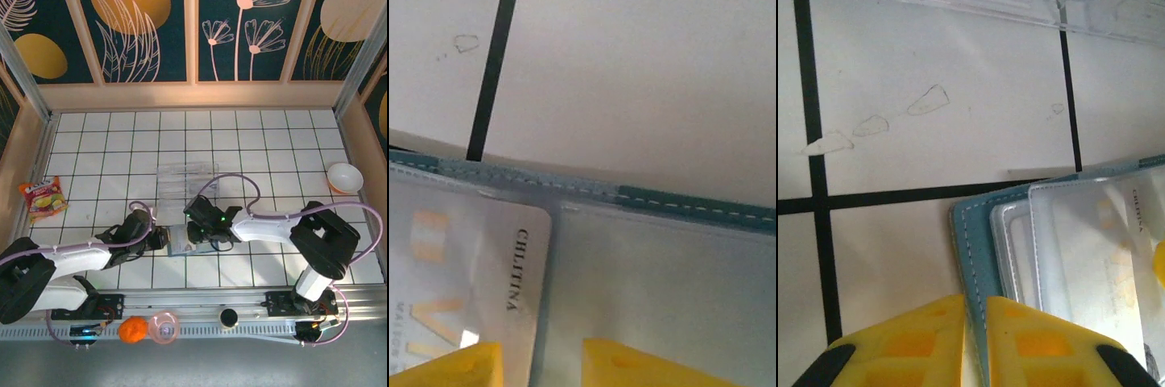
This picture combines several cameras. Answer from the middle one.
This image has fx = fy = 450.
Q1. distance gripper fingertips→the holder at (736, 220)? Tell me briefly.
A1. The holder at (736, 220) sits 5.0 cm from the gripper's fingertips.

Q2. distance gripper fingertips→the pale silver credit card at (412, 286)? Tell me briefly.
A2. The pale silver credit card at (412, 286) sits 3.5 cm from the gripper's fingertips.

